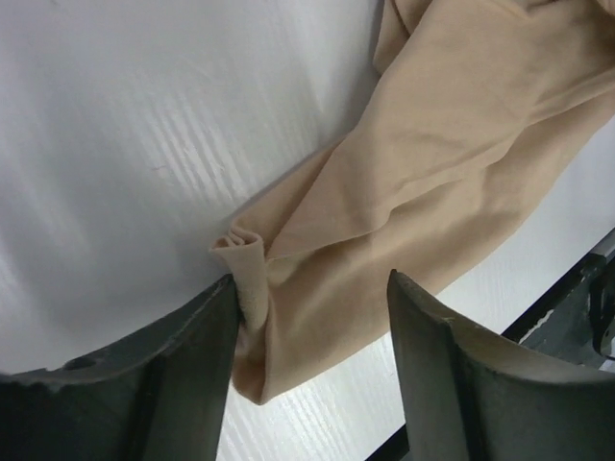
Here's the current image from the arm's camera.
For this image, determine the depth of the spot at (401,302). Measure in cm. It's about 12.3 cm away.
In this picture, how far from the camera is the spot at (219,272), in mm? Estimated at 148 mm.
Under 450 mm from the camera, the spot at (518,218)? Yes
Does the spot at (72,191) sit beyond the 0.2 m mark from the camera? No
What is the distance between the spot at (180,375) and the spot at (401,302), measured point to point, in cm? Best guess: 6.7 cm.
